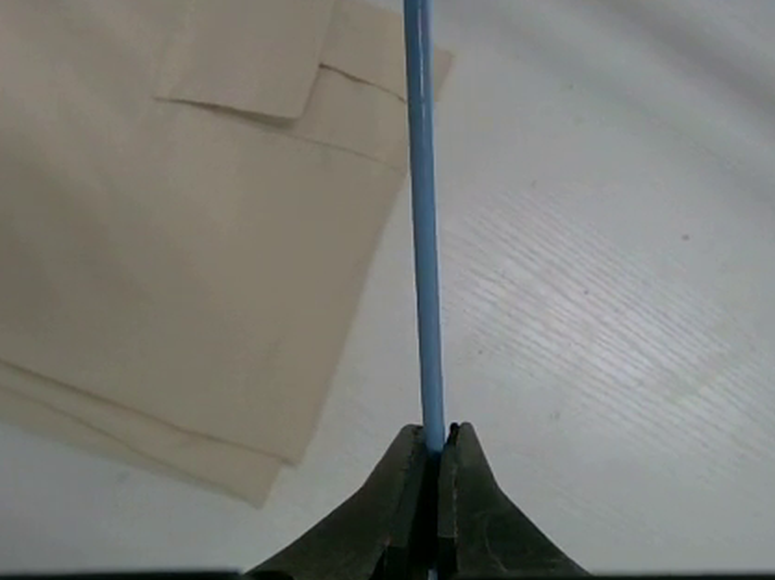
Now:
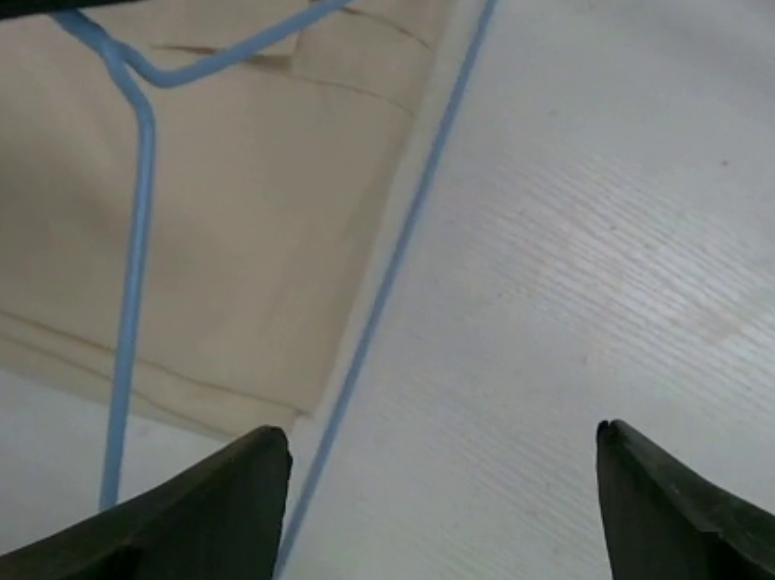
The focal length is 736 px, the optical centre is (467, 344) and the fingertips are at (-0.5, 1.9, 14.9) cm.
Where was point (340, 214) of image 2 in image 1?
[334, 271]
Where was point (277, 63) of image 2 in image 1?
[279, 124]
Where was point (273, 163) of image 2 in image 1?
[272, 220]
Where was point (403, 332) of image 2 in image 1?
[388, 386]
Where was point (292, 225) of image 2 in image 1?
[287, 280]
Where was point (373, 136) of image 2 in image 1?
[369, 197]
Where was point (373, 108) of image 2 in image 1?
[371, 171]
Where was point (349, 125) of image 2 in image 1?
[347, 185]
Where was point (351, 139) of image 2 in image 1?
[348, 200]
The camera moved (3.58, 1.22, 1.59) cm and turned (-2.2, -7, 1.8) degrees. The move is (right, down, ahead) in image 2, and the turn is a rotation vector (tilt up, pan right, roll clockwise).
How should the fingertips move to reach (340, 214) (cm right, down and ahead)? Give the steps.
Match in image 1: (334, 271)
Lens distortion: small
Without the rotation = (334, 271) rotated by (2.2, 7, -1.8) degrees = (422, 246)
Shift in x = 422 - 340 = 82 px
Pixels from centre = 422 - 467 = -45 px
Depth = (focal length * move right - pixels from centre * move ahead) / shift = (736 * 3.58 - (-45) * 1.59) / 82 = (2634.88 - (-71.55)) / 82 = 2706.43 / 82 = 33.0 cm
Right of the camera = (x - centre x) * depth / focal length = (340 - 467) * 33.0 / 736 = -5.7 cm
Down from the camera = (y - centre y) * depth / focal length = (214 - 344) * 33.0 / 736 = -5.8 cm
From the fingertips = (right, down, depth) - fingertips = (-5.7, -5.8, 33.0) - (-0.5, 1.9, 14.9) = (-5.2, -7.7, 18.1) cm
Would the fingertips close on that exact spot? no
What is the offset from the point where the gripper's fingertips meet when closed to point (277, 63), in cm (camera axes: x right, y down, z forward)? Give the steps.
Match in image 1: (279, 124)
Lens distortion: small
Without the rotation = (279, 124) rotated by (2.2, 7, -1.8) degrees = (364, 103)
Shift in x = 364 - 277 = 87 px
Pixels from centre = 364 - 467 = -103 px
Depth = (focal length * move right - pixels from centre * move ahead) / shift = (736 * 3.58 - (-103) * 1.59) / 87 = (2634.88 - (-163.77)) / 87 = 2798.65 / 87 = 32.2 cm
Right of the camera: about -8.4 cm
Down from the camera: about -12.4 cm
From the fingertips = (right, down, depth) - fingertips = (-8.4, -12.4, 32.2) - (-0.5, 1.9, 14.9) = (-7.9, -14.3, 17.3) cm
Would the fingertips close on that exact spot? no
